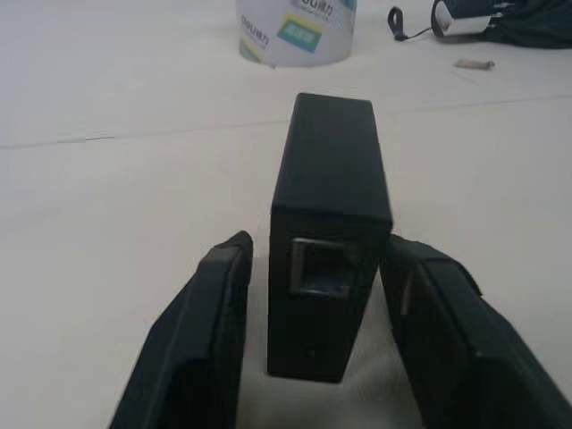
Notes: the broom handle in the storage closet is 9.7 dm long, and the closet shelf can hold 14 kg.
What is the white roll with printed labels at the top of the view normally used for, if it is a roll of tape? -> A roll of tape is normally used for sticking things together or sealing packages.
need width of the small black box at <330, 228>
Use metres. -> 0.024
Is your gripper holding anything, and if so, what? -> A dark, block-like object is between my gripper's fingers, but I can't tell whether they are gripping it.
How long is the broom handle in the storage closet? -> The broom handle in the storage closet is 9.7 dm long.
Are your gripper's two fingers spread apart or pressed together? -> spread apart
